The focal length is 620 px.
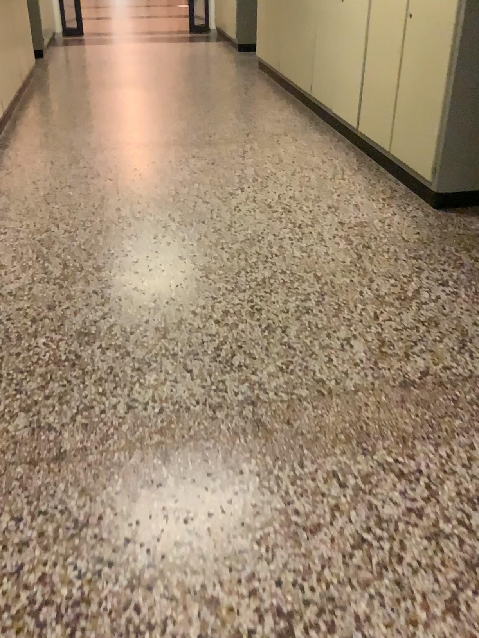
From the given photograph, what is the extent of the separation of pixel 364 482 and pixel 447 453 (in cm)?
29

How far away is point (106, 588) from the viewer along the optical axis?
149cm

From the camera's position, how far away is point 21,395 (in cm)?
210

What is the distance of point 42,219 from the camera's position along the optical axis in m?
3.43

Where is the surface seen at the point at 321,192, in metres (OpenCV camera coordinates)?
(0.50, -0.78, 3.81)

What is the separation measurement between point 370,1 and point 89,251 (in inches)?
97.6

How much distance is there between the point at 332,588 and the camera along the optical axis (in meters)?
1.51

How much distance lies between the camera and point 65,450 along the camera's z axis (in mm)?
1881

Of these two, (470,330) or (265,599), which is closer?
(265,599)

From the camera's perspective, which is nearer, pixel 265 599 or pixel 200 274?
pixel 265 599

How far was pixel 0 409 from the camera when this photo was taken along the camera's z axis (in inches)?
80.3

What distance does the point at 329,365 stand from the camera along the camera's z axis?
7.43ft

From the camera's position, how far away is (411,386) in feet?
7.10

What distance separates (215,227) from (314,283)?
0.79 meters

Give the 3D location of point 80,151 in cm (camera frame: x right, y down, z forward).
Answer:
(-117, -123, 450)

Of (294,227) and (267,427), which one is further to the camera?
(294,227)

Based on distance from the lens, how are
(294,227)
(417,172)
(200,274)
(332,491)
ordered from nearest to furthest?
(332,491) < (200,274) < (294,227) < (417,172)

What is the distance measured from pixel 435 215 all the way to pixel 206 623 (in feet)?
8.73

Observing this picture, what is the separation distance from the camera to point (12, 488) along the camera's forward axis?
1746 mm

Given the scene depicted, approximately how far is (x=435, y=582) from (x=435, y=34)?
2.77 m

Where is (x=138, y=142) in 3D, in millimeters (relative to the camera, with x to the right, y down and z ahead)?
(-767, -1347, 4689)

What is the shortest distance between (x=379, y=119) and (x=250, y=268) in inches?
69.9

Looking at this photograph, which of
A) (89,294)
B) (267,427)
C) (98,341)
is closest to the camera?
(267,427)
